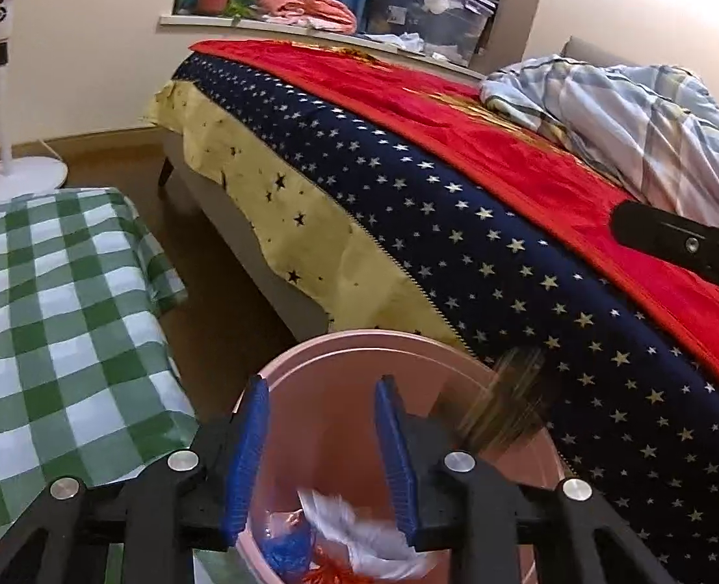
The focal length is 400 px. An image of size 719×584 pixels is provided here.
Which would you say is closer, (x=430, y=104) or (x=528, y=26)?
(x=430, y=104)

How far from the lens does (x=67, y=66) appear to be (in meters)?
0.888

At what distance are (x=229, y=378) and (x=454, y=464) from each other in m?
0.663

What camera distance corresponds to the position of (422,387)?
34.9 cm

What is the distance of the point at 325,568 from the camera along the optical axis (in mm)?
381

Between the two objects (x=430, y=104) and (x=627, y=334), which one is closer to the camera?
(x=627, y=334)

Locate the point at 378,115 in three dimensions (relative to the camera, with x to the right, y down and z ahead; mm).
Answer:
(24, -198, 420)

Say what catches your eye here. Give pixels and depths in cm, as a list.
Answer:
- bed (452, 200): 33.2 cm
- checked table (17, 278): 24.4 cm

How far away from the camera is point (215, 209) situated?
0.722m

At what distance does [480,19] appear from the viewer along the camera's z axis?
187.5 cm

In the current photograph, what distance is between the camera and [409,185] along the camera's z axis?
0.358m

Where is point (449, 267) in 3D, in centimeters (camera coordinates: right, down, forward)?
(7.8, -2.1, 34.0)

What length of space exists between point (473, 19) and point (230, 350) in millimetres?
2216

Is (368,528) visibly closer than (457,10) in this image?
Yes

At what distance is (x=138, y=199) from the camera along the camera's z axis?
101.2 cm

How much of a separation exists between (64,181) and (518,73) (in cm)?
135.8

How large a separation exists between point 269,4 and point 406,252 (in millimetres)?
1614

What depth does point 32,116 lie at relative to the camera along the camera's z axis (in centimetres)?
90.4
